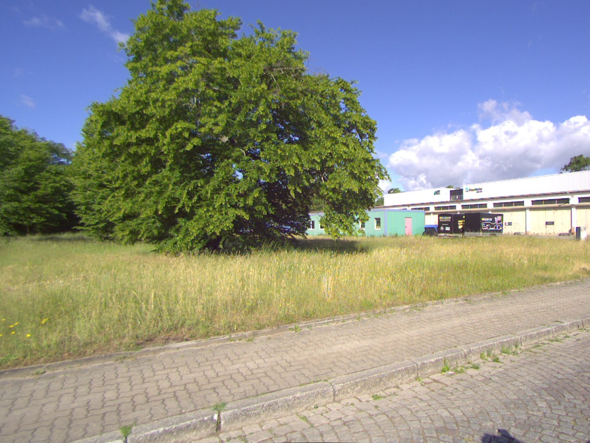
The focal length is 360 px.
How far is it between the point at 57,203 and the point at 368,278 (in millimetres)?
50246

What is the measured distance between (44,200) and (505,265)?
50.6m

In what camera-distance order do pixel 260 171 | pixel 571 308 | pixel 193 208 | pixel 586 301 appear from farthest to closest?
pixel 193 208 > pixel 260 171 > pixel 586 301 > pixel 571 308

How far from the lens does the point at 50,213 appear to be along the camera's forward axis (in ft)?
150

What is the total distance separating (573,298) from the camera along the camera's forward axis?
22.2 ft

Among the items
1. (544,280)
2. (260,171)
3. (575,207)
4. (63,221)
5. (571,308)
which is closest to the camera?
(571,308)

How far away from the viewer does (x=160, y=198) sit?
1502cm

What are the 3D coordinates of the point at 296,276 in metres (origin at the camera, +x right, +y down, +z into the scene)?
(0.04, 1.10, 7.57)

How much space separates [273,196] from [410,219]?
22.1 m

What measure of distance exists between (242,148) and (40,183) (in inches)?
1546

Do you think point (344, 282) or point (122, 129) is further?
point (122, 129)

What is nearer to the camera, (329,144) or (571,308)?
(571,308)

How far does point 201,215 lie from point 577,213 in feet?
167

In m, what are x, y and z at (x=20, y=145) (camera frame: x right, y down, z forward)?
(-38.16, -10.21, 53.38)

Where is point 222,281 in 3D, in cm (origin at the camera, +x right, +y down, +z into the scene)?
(-129, 102, 654)

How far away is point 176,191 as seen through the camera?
15.4 meters

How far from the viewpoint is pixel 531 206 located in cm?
5039

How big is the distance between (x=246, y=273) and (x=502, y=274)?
587cm

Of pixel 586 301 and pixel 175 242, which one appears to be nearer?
pixel 586 301

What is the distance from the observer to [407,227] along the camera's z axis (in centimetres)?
3837

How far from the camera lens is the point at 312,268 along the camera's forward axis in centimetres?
768

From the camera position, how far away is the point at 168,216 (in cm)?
1822

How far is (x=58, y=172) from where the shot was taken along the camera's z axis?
46572 millimetres
